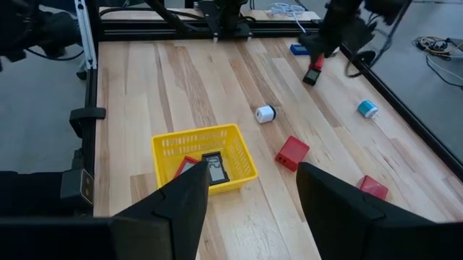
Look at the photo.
The forward distance from the fingertips along the approach axis to the red block at (290, 156) is 30 cm.
The side-to-side move that centers the gripper on the yellow basket at (192, 143) is 8 cm left.
The sideways correction needed to align the end effector with the red block at (290, 156) is 10 cm right.
To be level with the yellow basket at (192, 143), the gripper must still advance 29 cm.
